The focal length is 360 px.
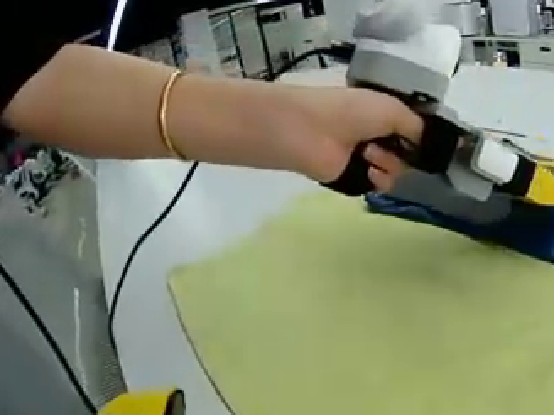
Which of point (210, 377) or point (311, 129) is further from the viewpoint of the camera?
point (210, 377)

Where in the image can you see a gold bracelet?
(162,113)

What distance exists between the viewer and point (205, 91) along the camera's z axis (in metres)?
0.21

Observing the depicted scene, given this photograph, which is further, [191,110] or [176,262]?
[176,262]

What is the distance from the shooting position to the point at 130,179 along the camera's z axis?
878mm

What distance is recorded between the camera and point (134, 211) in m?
0.63

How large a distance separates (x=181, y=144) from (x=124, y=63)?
8.1cm

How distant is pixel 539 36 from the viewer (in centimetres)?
175.7

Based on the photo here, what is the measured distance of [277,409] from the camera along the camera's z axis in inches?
7.62

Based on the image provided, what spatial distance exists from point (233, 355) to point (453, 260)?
18.6 cm

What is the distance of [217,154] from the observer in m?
0.23

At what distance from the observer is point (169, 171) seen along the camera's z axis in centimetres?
79.9

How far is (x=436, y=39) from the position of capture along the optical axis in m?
0.19

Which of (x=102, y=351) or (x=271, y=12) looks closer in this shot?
(x=102, y=351)

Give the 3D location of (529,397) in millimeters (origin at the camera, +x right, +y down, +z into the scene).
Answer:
(128, 103, 134)

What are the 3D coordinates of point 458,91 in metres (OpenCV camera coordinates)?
(0.408, -0.283, 0.726)

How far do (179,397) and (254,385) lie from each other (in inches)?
5.00

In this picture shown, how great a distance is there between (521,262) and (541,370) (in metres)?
0.10
